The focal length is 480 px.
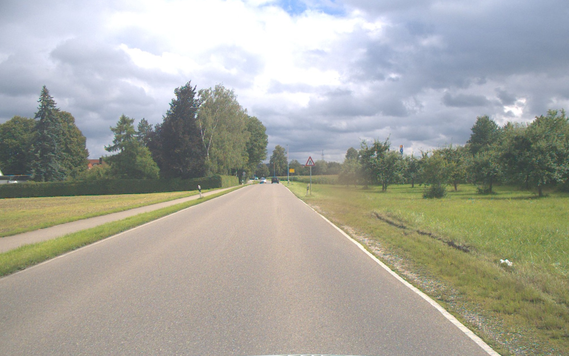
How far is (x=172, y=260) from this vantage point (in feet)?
29.1

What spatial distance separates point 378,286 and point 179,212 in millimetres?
15812

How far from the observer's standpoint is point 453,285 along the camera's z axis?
7.11 meters

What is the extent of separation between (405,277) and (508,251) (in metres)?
2.69

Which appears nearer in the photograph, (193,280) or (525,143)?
(193,280)

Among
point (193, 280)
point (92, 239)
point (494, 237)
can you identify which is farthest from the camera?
point (92, 239)

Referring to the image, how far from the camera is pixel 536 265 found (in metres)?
8.04

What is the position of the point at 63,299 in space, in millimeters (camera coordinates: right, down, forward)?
(-2841, 1489, 6261)

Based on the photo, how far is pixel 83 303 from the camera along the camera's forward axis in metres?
6.01

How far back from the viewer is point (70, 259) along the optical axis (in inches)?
372

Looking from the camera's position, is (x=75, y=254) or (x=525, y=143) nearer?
(x=75, y=254)

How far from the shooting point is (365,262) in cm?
880

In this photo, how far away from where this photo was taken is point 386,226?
15.4 metres

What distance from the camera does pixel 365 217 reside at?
62.2 ft

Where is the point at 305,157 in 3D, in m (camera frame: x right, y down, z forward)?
(1.62, -1.50, 37.58)

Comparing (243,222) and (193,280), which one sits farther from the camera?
(243,222)

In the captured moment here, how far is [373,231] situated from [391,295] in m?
7.74

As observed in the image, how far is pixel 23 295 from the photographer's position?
6623mm

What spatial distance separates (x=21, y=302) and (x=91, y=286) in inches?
42.2

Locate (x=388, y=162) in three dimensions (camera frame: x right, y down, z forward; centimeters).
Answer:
(1288, -185, 5948)

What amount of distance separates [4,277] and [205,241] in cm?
455

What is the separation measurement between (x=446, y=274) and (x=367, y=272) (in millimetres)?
1320

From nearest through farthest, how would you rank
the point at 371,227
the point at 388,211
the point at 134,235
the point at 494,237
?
the point at 494,237 → the point at 134,235 → the point at 371,227 → the point at 388,211
